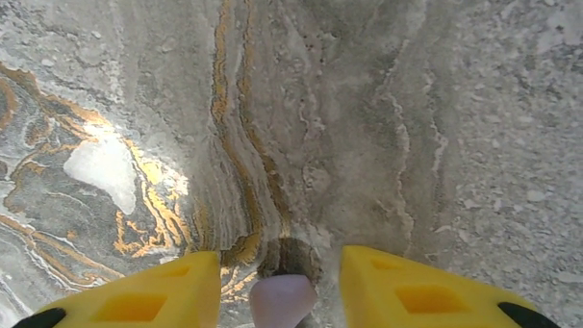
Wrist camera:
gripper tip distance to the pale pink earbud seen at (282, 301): 0.8 centimeters
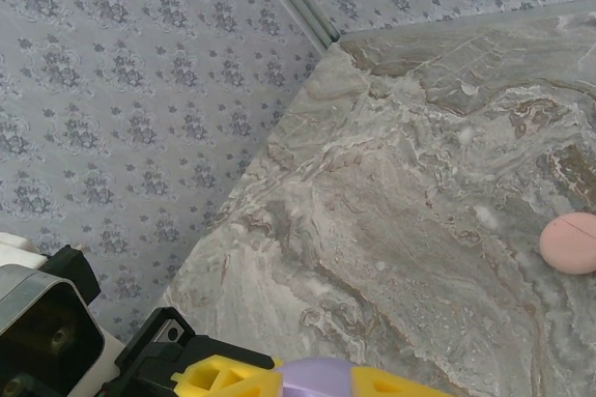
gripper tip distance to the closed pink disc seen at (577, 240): 28.8 centimeters
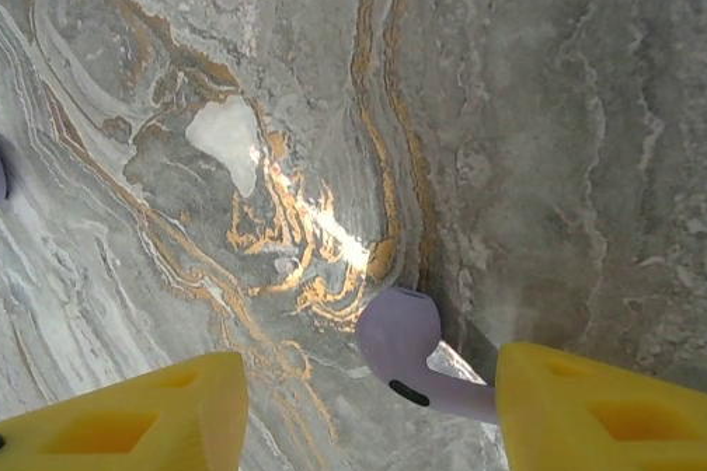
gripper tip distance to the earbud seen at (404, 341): 1.0 centimeters
